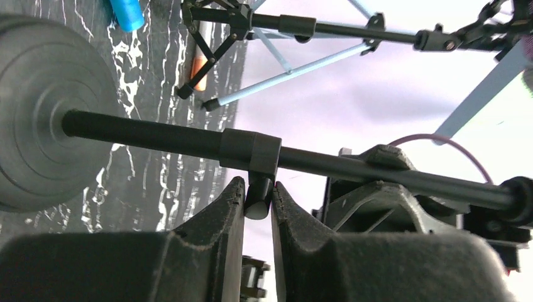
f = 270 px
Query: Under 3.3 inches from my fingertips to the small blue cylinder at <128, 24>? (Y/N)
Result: N
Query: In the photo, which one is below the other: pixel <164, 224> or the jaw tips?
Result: pixel <164, 224>
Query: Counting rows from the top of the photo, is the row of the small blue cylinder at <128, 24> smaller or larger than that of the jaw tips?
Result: smaller
